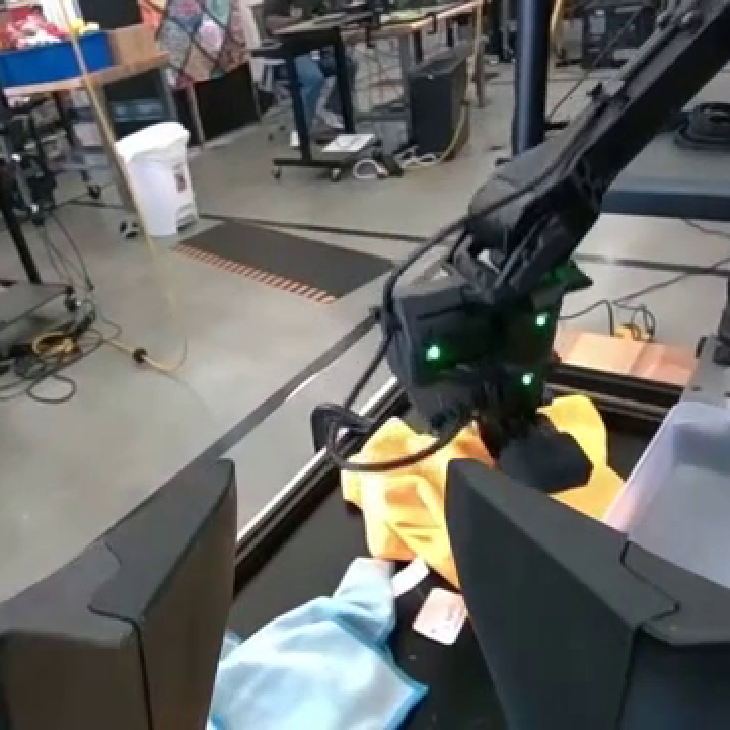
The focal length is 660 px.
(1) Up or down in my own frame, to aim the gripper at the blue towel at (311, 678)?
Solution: down
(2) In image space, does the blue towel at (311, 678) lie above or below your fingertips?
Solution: below
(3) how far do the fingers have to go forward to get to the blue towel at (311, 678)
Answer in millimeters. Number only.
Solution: 279
